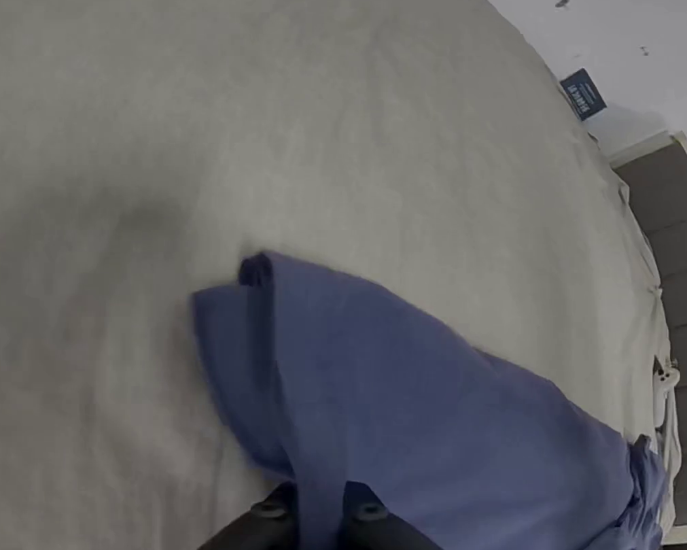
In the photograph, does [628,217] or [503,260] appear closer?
[503,260]

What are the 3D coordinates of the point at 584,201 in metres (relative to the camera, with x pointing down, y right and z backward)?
(-0.119, 0.364, -0.508)

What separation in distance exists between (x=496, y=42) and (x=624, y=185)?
749mm

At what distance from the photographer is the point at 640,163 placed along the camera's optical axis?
101.3cm

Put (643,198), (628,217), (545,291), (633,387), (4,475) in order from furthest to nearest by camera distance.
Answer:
(643,198) → (628,217) → (633,387) → (545,291) → (4,475)

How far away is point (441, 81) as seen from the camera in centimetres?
27.2

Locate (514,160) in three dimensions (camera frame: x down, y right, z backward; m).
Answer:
(-0.106, 0.153, -0.320)

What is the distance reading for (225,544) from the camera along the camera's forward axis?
0.064 m

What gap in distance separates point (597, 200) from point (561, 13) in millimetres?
656

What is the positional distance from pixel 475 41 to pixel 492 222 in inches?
12.42

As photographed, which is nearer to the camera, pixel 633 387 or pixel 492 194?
pixel 492 194

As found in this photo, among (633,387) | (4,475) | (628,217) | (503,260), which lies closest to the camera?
(4,475)

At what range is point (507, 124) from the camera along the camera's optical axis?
350 mm

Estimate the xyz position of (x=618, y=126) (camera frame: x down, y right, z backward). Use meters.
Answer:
(-0.535, 0.940, -1.059)

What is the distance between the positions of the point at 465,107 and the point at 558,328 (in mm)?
191

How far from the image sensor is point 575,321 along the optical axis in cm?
32.0

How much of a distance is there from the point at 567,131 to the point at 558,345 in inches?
22.06

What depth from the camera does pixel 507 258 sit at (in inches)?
9.59

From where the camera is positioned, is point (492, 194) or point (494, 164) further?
point (494, 164)

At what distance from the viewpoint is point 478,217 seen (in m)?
0.232

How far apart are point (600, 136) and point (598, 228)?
876 mm

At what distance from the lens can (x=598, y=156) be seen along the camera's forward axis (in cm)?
89.4

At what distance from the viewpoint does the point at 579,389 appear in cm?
28.9
